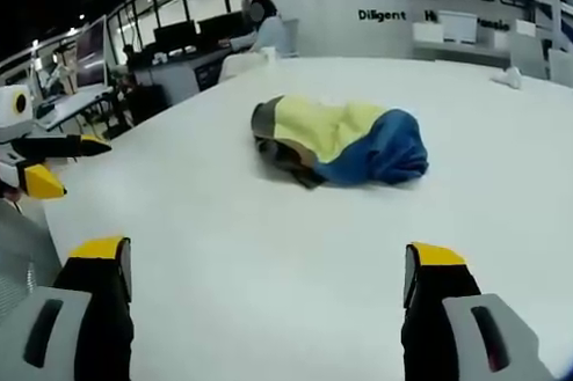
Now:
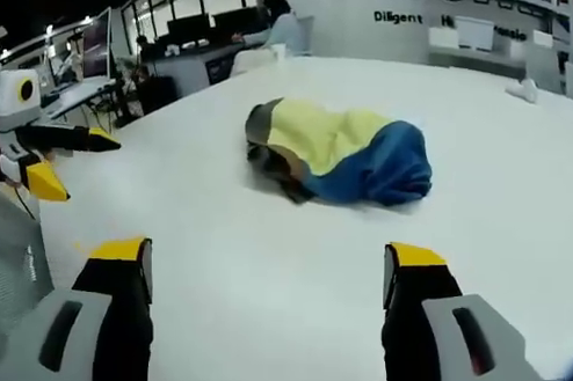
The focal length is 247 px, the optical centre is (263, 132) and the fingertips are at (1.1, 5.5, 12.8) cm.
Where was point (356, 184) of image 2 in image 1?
[362, 165]
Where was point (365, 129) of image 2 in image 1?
[365, 118]
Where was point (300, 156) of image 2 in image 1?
[308, 147]
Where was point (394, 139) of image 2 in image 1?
[392, 125]
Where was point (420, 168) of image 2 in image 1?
[417, 150]
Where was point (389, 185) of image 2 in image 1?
[391, 165]
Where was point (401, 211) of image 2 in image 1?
[404, 187]
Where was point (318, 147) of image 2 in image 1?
[322, 138]
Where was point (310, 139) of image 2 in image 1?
[314, 131]
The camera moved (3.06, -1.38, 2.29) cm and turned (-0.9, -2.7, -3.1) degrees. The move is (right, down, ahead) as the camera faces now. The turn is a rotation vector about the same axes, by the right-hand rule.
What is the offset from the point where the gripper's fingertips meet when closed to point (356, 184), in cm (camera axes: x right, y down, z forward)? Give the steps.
Match in image 1: (362, 165)
Lens distortion: small
With the camera's turn undone = (362, 165) rotated by (0.9, 2.7, 3.1) degrees = (374, 167)
Parallax in x = 374 - 356 = 18 px
Pixels from centre = 374 - 263 = 111 px
Depth = (focal length * move right - pixels from centre * move ahead) / parallax = (247 * 3.06 - 111 * 2.29) / 18 = (755.82 - 254.19) / 18 = 501.63 / 18 = 27.9 cm
Right of the camera ≈ 11.2 cm
Down from the camera ≈ 6.2 cm
From the fingertips = (right, down, depth) - fingertips = (11.2, 6.2, 27.9) - (1.1, 5.5, 12.8) = (10.1, 0.7, 15.1) cm
Is that point where the fingertips would close? no
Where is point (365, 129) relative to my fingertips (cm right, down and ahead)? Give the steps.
Match in image 1: (365, 118)
Lens distortion: small
With the camera's turn undone = (365, 118) rotated by (0.9, 2.7, 3.1) degrees = (380, 120)
Parallax in x = 380 - 365 = 15 px
Pixels from centre = 380 - 263 = 117 px
Depth = (focal length * move right - pixels from centre * move ahead) / parallax = (247 * 3.06 - 117 * 2.29) / 15 = (755.82 - 267.93) / 15 = 487.89 / 15 = 32.5 cm
Right of the camera ≈ 14.4 cm
Down from the camera ≈ -0.5 cm
From the fingertips = (right, down, depth) - fingertips = (14.4, -0.5, 32.5) - (1.1, 5.5, 12.8) = (13.3, -6.0, 19.7) cm
Is that point where the fingertips would close? no
